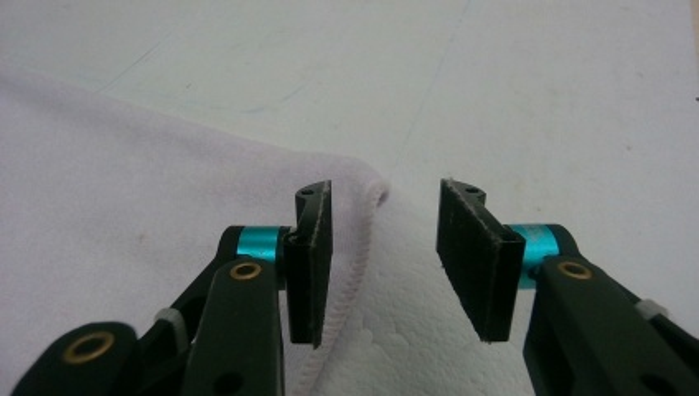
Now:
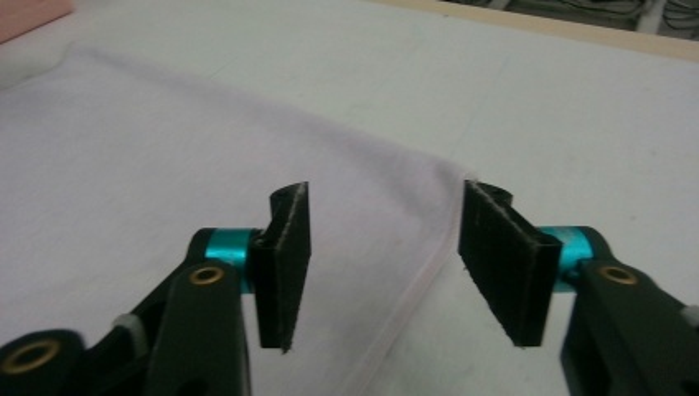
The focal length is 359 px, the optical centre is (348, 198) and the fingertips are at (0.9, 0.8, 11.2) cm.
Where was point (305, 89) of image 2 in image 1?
[252, 56]
